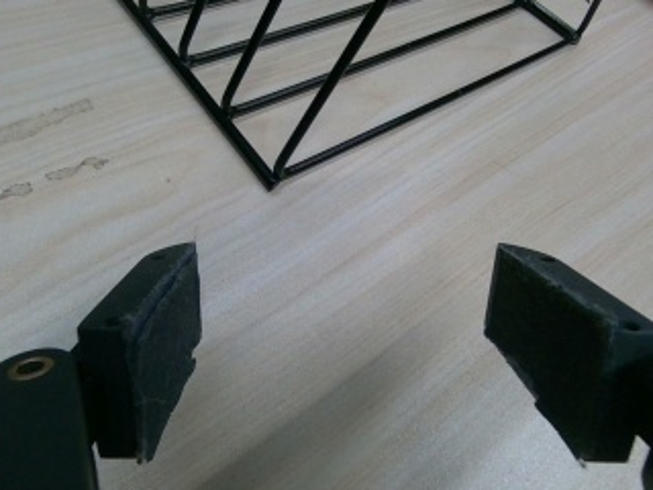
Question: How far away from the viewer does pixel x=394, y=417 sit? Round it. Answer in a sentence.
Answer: The camera is 12 centimetres from pixel x=394, y=417.

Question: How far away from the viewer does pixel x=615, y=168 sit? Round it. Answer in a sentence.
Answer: The camera is 19 centimetres from pixel x=615, y=168.

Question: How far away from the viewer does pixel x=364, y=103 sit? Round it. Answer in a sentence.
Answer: The camera is 18 centimetres from pixel x=364, y=103.

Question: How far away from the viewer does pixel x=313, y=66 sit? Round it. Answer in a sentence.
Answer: The camera is 19 centimetres from pixel x=313, y=66.

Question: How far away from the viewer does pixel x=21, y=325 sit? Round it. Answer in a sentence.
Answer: The camera is 11 centimetres from pixel x=21, y=325.

